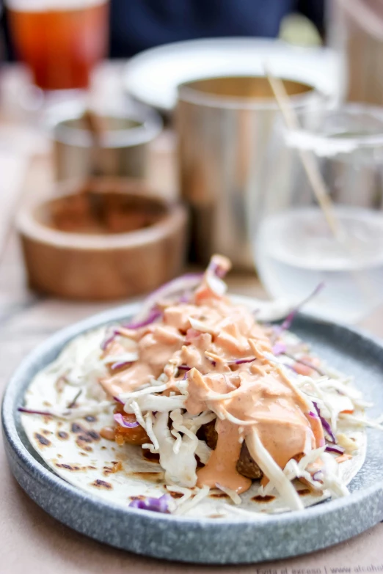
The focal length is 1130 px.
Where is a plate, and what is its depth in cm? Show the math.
Position in the image: (224, 61)
Endpoints: (125, 72), (336, 59)
Apparent size = sqrt((336 - 125)^2 + (72 - 59)^2) = 211 px
Physical size: about 17.5 cm
Depth = focal length * physical size / apparent size = 1130 * 17.5 / 211 = 93.7 cm
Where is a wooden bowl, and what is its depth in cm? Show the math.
Position in the image: (102, 241)
Endpoints: (23, 247), (184, 234)
Apparent size = sqrt((184 - 23)^2 + (247 - 234)^2) = 162 px
Physical size: about 9.8 cm
Depth = focal length * physical size / apparent size = 1130 * 9.8 / 162 = 68.4 cm
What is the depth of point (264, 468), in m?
0.484
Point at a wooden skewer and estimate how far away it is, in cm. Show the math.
Position in the image: (317, 182)
Endpoints: (266, 67), (367, 298)
Apparent size = sqrt((367 - 266)^2 + (298 - 67)^2) = 252 px
Physical size: about 14.1 cm
Depth = focal length * physical size / apparent size = 1130 * 14.1 / 252 = 63.2 cm
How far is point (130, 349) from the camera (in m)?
0.552
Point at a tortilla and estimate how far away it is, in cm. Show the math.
Position in the image: (127, 460)
Endpoints: (21, 416), (315, 503)
Apparent size = sqrt((315 - 21)^2 + (503 - 416)^2) = 307 px
Physical size: about 13.9 cm
Depth = focal length * physical size / apparent size = 1130 * 13.9 / 307 = 51.2 cm
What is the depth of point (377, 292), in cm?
62.8
